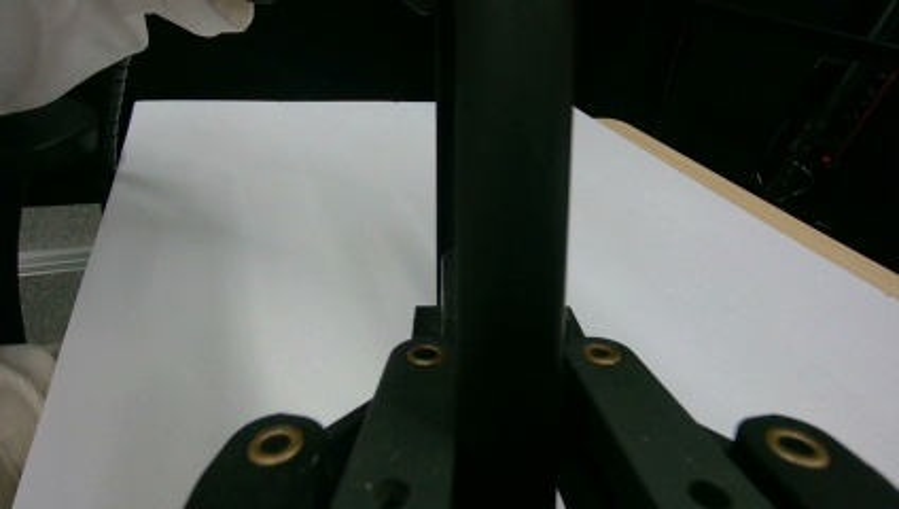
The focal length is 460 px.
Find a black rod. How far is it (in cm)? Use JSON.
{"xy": [514, 32], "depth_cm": 4.5}
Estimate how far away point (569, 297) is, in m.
0.28
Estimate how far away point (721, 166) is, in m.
1.49
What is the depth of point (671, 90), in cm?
148.7
